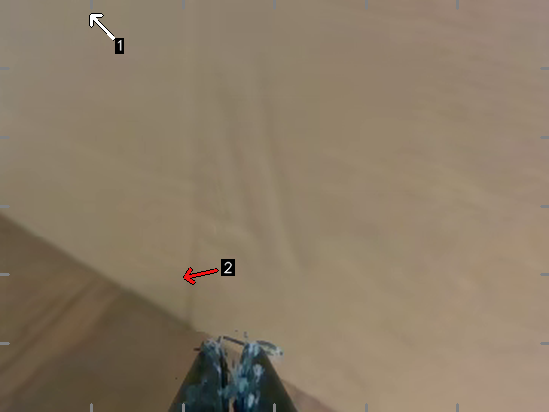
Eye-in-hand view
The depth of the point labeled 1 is 13 in.
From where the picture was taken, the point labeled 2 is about 18 in away.
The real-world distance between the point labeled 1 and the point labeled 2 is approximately 9 in.
